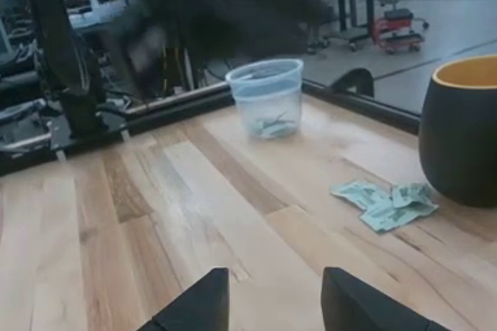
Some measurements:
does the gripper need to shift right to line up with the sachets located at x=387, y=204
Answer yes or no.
yes

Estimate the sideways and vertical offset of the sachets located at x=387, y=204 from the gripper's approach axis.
5.0 inches to the right / 2.9 inches down

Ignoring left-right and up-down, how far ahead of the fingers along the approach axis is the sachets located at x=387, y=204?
about 10.5 inches

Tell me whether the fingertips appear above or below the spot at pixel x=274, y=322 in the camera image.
above

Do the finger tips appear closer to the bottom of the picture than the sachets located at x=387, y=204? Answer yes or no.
yes

